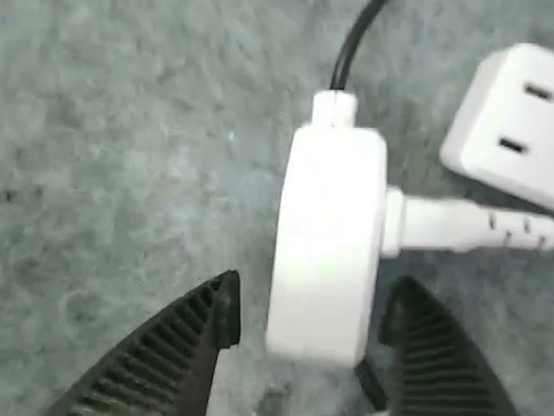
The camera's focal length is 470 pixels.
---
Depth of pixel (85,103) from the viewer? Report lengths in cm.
around 12.2 cm
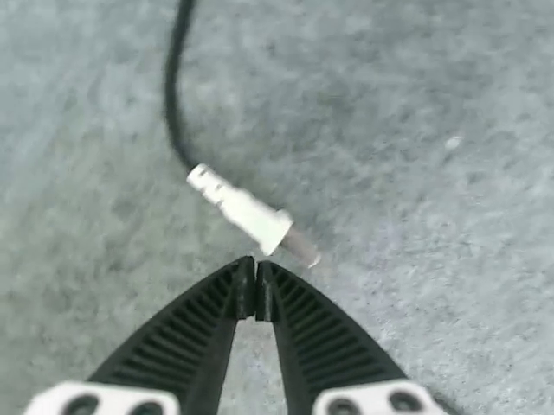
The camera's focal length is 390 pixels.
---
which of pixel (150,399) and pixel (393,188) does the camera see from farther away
pixel (393,188)
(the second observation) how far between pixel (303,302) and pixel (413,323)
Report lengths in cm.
around 9.5 cm
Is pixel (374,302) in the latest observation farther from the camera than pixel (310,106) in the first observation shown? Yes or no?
yes
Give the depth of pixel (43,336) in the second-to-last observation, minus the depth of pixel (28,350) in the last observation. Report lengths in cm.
-2.3 cm
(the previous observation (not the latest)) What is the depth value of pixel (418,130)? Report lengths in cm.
around 12.0 cm
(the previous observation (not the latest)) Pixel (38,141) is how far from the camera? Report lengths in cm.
around 12.4 cm
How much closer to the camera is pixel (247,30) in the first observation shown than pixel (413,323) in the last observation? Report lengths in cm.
6.2 cm
